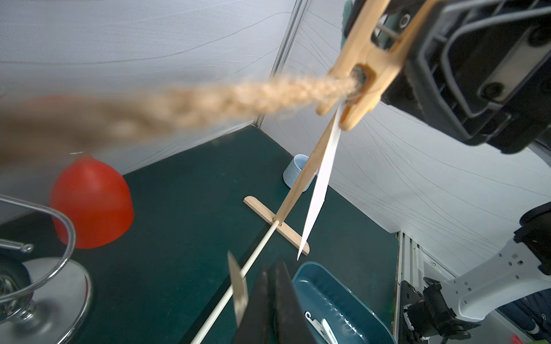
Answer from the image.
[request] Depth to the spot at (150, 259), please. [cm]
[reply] roughly 38 cm
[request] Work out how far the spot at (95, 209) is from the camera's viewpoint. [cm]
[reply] roughly 23 cm
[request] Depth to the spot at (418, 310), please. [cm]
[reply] roughly 48 cm
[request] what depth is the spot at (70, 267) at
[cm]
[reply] roughly 32 cm
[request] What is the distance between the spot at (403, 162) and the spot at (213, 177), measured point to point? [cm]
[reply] roughly 62 cm
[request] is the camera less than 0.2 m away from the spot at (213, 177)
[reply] nope
